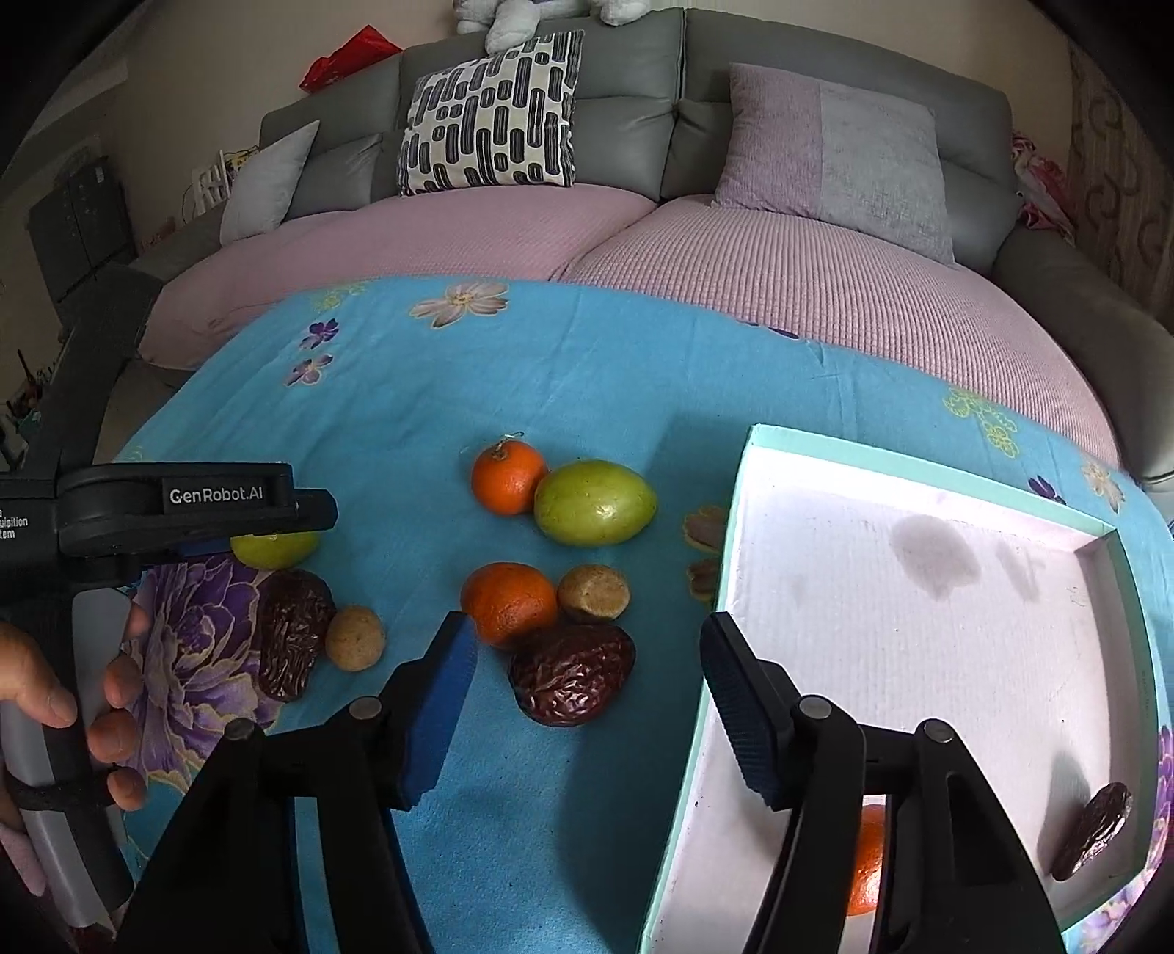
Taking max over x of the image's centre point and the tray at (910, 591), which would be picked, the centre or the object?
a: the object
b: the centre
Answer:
a
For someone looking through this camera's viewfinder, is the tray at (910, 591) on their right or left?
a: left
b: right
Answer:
b
